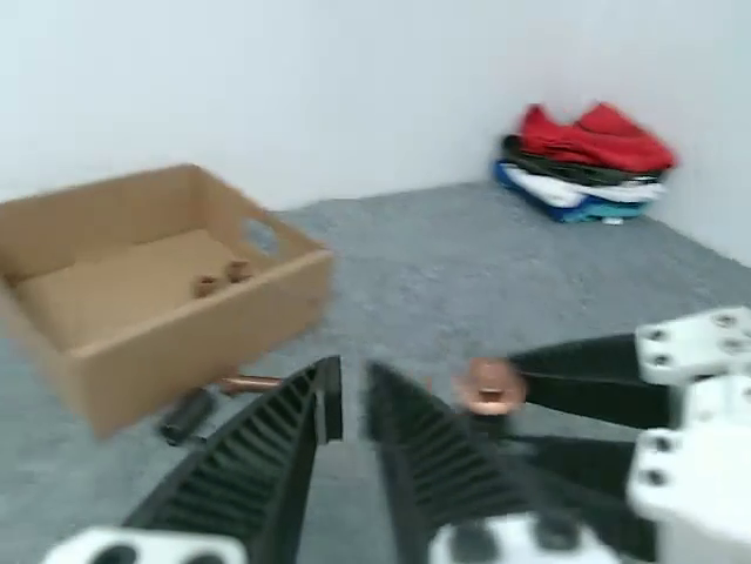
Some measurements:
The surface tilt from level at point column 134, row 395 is 90°.
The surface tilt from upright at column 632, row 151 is 68°.
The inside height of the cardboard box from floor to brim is 6.4 centimeters.
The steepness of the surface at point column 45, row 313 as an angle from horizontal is 0°.
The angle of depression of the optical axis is 34°.
